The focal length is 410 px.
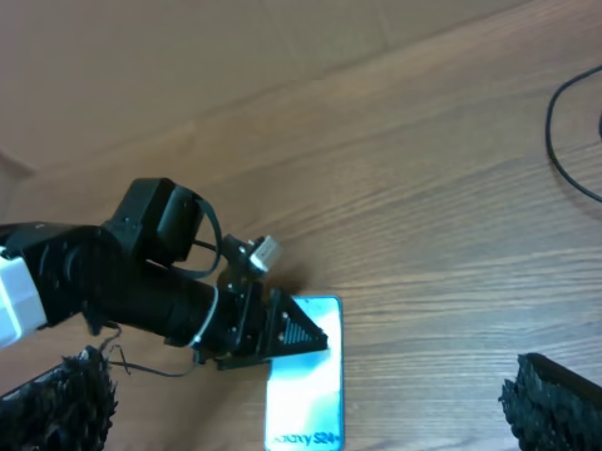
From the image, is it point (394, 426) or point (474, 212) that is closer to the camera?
point (394, 426)

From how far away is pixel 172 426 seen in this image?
1.601 ft

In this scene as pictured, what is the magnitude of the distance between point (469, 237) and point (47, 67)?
2.330 ft

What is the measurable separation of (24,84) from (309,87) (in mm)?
495

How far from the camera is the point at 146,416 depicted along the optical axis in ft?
1.676

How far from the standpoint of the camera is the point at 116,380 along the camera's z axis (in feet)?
1.834

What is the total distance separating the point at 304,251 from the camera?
0.520 meters

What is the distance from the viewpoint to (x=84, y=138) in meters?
0.829

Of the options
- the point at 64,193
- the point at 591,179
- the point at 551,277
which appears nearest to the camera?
the point at 551,277

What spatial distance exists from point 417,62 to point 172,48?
0.379m

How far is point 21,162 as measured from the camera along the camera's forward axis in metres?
0.901

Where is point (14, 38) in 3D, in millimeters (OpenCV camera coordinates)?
(-443, -291, 644)

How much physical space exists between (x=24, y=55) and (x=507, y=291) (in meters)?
0.784

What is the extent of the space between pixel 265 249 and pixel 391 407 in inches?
7.83

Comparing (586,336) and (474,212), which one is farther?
(474,212)

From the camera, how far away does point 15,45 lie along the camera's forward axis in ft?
2.148

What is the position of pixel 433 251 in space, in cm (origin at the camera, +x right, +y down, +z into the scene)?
(14.7, 2.8, 44.4)

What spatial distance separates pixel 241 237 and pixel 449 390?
33.3 cm

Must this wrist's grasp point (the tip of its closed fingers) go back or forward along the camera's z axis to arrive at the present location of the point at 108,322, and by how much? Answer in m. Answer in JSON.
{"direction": "forward", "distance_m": 0.237}

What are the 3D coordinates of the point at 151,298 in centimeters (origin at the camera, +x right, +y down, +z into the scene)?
(-12.1, 5.9, 33.5)

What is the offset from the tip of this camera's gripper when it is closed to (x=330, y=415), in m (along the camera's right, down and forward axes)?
(0.026, 0.157, 0.312)

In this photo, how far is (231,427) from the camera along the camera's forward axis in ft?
1.489

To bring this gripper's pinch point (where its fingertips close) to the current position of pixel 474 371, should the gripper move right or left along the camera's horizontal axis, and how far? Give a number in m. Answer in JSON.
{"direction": "right", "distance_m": 0.158}

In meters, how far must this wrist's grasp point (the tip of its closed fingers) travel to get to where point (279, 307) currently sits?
0.304

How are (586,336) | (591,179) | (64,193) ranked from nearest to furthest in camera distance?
(586,336), (591,179), (64,193)

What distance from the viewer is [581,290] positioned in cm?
36.2
